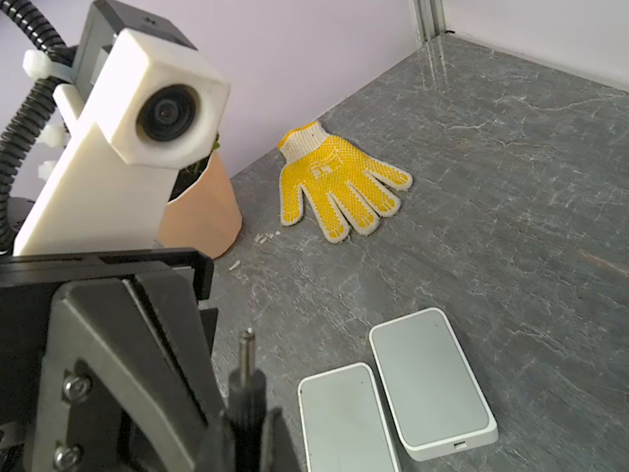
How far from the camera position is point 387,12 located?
28.86 inches

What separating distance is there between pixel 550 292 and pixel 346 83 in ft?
1.521

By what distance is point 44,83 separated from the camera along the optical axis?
13.6 centimetres

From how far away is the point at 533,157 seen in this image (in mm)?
530

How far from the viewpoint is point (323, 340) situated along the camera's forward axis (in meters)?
0.468

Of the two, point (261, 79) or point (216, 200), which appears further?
point (261, 79)

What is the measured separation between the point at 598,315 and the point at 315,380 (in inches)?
9.31

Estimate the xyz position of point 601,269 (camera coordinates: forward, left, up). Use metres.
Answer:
(0.430, -0.241, -0.024)

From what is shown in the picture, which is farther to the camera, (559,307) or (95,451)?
(559,307)

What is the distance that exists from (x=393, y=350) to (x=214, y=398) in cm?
31.4

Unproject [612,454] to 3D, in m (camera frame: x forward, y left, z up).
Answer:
(0.353, -0.197, -0.136)

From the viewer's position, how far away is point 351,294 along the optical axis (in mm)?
491

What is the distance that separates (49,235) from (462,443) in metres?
0.333

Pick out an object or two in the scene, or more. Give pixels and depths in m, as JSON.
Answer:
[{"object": "plug", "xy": [246, 382], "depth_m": 0.091}]

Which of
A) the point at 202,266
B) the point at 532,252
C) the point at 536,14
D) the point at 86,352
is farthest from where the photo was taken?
the point at 536,14

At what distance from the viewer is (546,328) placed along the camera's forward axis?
0.414 m

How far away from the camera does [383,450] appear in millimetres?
371

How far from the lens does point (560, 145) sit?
0.526 metres
